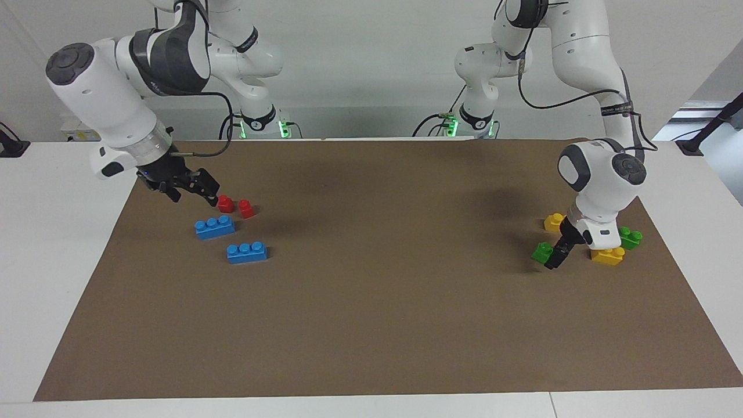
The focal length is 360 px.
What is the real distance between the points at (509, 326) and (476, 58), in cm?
79.1
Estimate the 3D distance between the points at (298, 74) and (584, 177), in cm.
139.9
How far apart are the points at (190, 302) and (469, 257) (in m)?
0.741
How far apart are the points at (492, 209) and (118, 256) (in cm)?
106.3
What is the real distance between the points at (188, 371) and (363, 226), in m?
0.556
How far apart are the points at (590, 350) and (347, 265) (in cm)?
62.2
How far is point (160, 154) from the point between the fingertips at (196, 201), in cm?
18.0
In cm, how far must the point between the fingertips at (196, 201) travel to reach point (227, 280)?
26.2
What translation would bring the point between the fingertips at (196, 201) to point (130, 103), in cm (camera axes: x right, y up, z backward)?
1.6, 14.2, 23.4
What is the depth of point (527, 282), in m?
0.942
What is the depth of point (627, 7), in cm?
154.0
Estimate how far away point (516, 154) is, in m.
1.208
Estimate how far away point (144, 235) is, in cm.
100.2
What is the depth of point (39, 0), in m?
1.416
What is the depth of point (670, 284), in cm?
95.4
